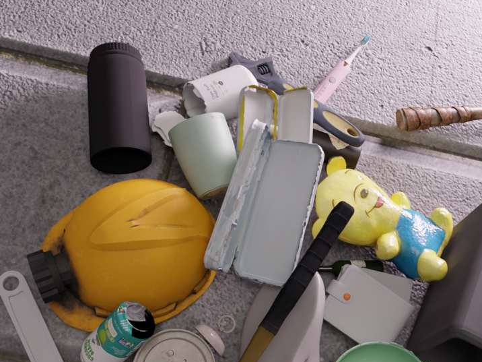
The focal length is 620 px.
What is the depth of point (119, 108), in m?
0.870
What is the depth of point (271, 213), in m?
0.774
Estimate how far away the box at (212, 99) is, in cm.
93.9
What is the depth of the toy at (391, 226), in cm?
90.1
